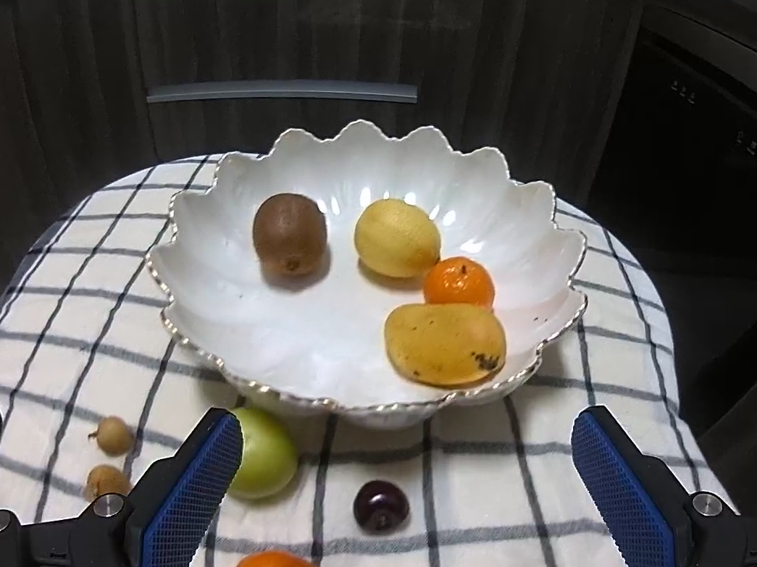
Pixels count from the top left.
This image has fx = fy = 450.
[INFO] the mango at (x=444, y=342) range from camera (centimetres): 24.4
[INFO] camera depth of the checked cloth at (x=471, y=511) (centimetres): 21.7
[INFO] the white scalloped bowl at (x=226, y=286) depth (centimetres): 29.9
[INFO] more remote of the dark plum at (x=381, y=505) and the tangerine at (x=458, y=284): tangerine
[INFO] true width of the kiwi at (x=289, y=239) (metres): 0.052
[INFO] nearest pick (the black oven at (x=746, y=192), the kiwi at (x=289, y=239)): kiwi
